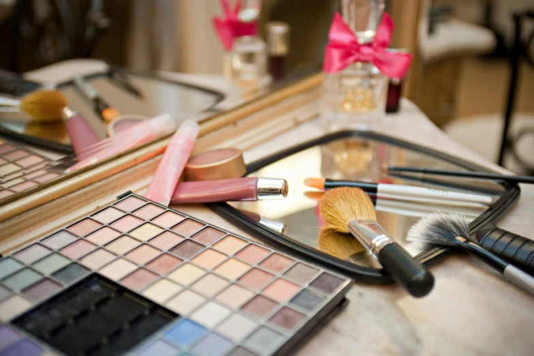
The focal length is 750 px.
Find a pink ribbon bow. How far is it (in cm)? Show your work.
Pixel: (364, 52)
Endpoints: (328, 42), (411, 58)
Span in the image = √((411 - 328)² + (58 - 42)²) = 85 px
True span ≈ 7.9 cm
Distance from the camera = focal length · true span / span in the image = 750 · 7.9 / 85 = 69.7 cm
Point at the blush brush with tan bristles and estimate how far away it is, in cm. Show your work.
Pixel: (373, 236)
Endpoints: (327, 191), (429, 291)
Span in the image = √((429 - 327)² + (291 - 191)²) = 143 px
True span ≈ 9.7 cm
Distance from the camera = focal length · true span / span in the image = 750 · 9.7 / 143 = 50.9 cm
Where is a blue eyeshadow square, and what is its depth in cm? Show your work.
Pixel: (185, 333)
Endpoints: (165, 337), (205, 329)
Span in the image = √((205 - 165)² + (337 - 329)²) = 41 px
True span ≈ 2.4 cm
Distance from the camera = focal length · true span / span in the image = 750 · 2.4 / 41 = 43.9 cm
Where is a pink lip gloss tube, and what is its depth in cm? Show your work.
Pixel: (230, 190)
Endpoints: (173, 194), (286, 187)
Span in the image = √((286 - 173)² + (194 - 187)²) = 113 px
True span ≈ 8.7 cm
Distance from the camera = focal length · true span / span in the image = 750 · 8.7 / 113 = 57.7 cm
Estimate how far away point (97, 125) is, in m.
0.636
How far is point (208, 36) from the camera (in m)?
0.719
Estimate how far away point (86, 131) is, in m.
0.624
